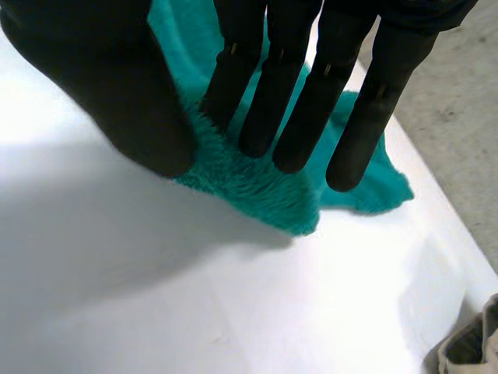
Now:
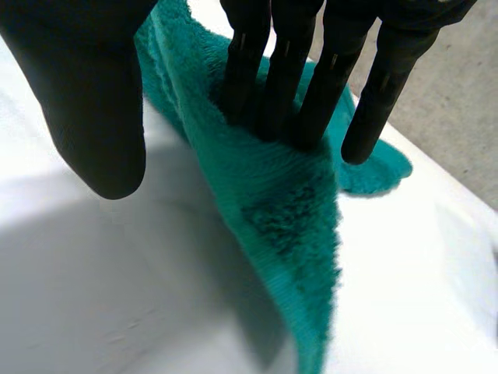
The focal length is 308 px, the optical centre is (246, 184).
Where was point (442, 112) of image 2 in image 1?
[475, 162]
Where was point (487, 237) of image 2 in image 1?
[465, 284]
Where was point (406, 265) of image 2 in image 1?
[371, 276]
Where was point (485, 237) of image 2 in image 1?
[463, 284]
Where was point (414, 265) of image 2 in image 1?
[378, 278]
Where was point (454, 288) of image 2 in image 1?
[404, 307]
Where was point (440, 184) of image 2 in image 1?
[445, 227]
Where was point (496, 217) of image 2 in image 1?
[488, 274]
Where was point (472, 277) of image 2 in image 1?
[427, 307]
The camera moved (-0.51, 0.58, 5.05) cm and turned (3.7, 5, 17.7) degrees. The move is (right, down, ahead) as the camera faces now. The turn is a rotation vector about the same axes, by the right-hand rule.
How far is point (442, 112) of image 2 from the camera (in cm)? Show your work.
Match in image 1: (475, 162)
Lens distortion: small
With the camera's turn undone = (475, 162) rotated by (-3.7, -5, -17.7) degrees = (421, 122)
Shift in x = 421 - 442 = -21 px
Pixels from centre = 421 - 246 = 175 px
Depth = (focal length · move right - pixels from centre · move ahead) / shift = (308 · (-0.51) - 175 · 5.05) / (-21) = (-157.08 - 883.75) / (-21) = -1040.83 / (-21) = 49.6 cm
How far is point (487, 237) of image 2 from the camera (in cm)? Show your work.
Match in image 1: (465, 284)
Lens distortion: small
With the camera's turn undone = (465, 284) rotated by (-3.7, -5, -17.7) degrees = (452, 235)
Shift in x = 452 - 487 = -35 px
Pixels from centre = 452 - 246 = 206 px
Depth = (focal length · move right - pixels from centre · move ahead) / shift = (308 · (-0.51) - 206 · 5.05) / (-35) = (-157.08 - 1040.3) / (-35) = -1197.38 / (-35) = 34.2 cm
